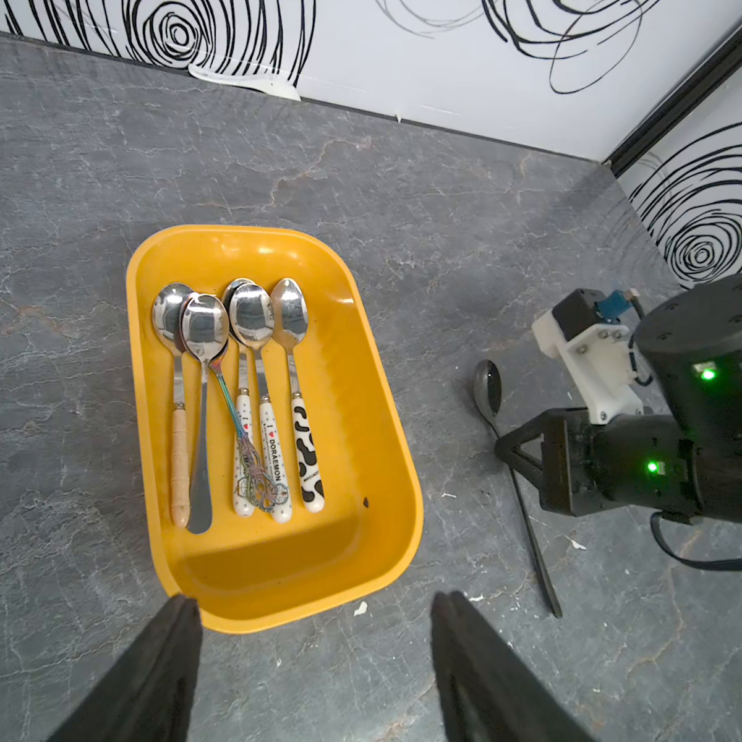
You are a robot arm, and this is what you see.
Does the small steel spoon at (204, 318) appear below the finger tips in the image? No
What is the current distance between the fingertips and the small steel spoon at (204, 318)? About 25 centimeters
